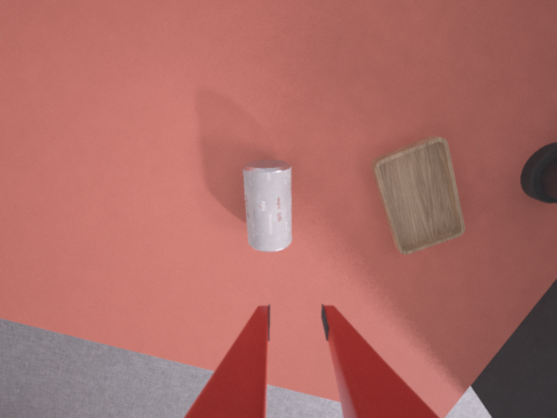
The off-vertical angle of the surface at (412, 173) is 90 deg.
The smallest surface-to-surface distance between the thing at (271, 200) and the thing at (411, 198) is 12.2 cm.
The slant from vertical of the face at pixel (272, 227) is 79 deg.
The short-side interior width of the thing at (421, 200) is 9.3 cm.
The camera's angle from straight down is 21 deg.
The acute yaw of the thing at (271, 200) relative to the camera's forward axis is 1 deg.
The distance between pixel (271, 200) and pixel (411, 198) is 22.4 cm.
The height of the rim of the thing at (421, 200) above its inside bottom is 1.5 cm.
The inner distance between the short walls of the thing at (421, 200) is 15.3 cm.
